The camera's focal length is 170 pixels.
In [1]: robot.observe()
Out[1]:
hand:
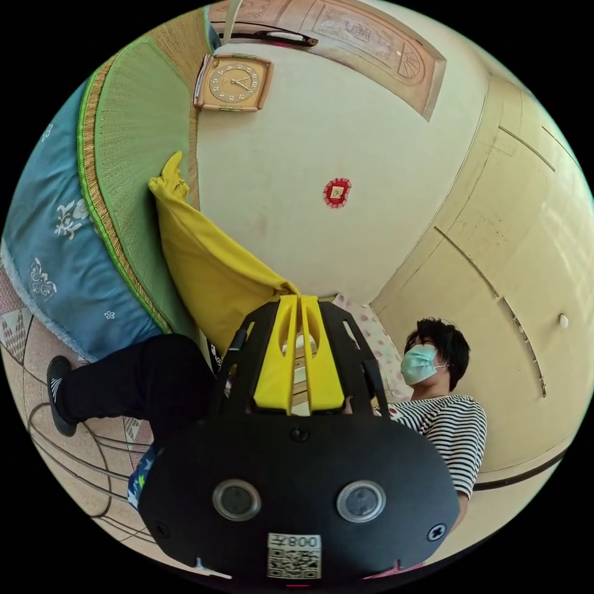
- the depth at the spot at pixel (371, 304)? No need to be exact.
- 11 ft
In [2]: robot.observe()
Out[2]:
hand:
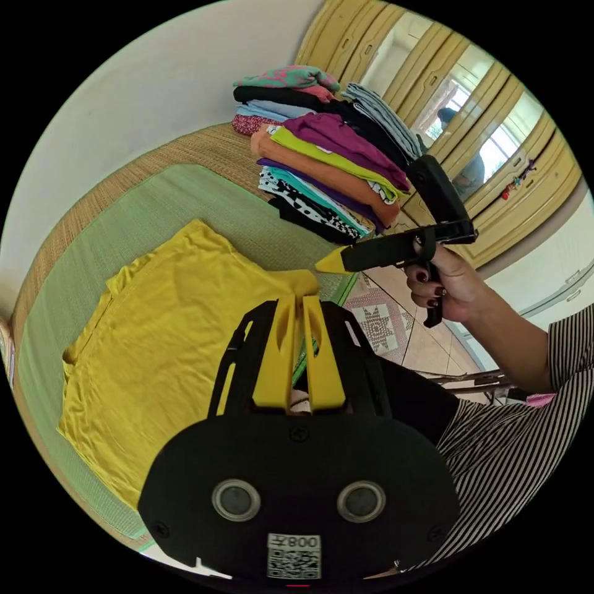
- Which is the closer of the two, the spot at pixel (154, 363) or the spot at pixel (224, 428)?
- the spot at pixel (224, 428)
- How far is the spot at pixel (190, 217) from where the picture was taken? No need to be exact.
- 1 ft
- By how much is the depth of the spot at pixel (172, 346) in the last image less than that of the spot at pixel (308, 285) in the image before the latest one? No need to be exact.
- 7 ft
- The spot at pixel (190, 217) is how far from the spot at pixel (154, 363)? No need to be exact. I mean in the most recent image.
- 1 ft
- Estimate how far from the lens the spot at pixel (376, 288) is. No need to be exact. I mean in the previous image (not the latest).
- 9 ft
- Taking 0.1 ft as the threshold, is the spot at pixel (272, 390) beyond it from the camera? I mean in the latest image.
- yes
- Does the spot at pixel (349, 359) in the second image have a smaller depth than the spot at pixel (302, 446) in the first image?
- no
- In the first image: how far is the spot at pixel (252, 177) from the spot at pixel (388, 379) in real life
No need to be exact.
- 8 ft
